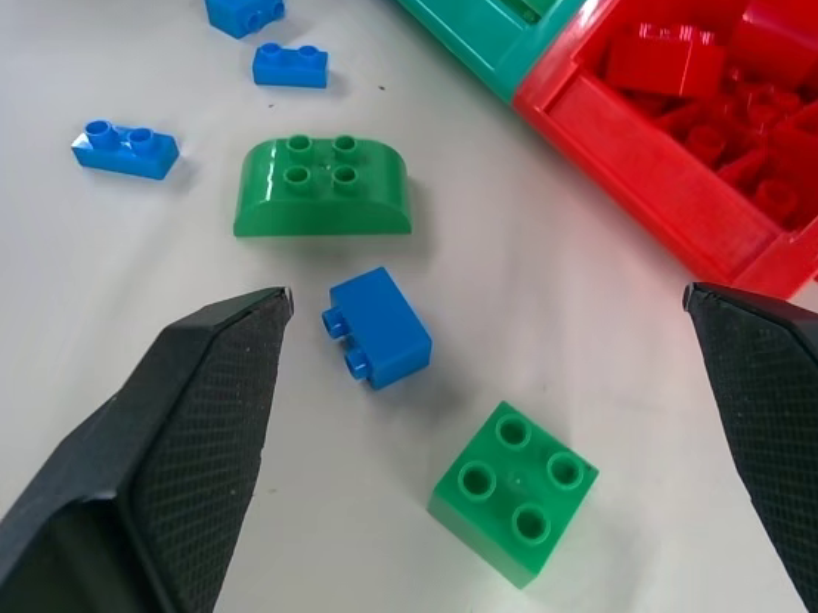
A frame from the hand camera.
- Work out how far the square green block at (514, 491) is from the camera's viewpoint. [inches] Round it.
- 6 in
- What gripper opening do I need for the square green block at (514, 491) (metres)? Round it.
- 0.03 m
